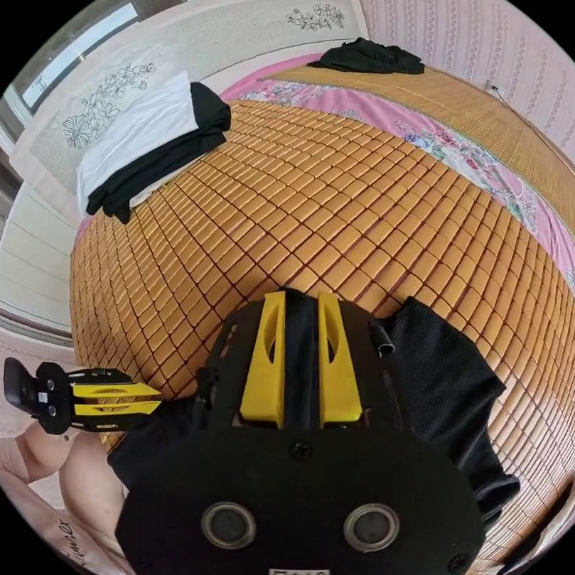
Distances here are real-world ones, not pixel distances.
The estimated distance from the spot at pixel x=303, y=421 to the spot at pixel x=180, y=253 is 323 millimeters.
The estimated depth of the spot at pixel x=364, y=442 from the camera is 42 millimeters.
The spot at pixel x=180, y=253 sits 324 millimeters from the camera.
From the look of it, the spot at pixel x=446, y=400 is 160 millimeters from the camera.
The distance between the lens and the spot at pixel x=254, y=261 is 281 millimeters.
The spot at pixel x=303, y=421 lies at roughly 195 millimeters from the camera.
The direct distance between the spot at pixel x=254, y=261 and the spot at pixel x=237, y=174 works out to 212 millimeters.
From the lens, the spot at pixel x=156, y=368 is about 263 millimeters away.
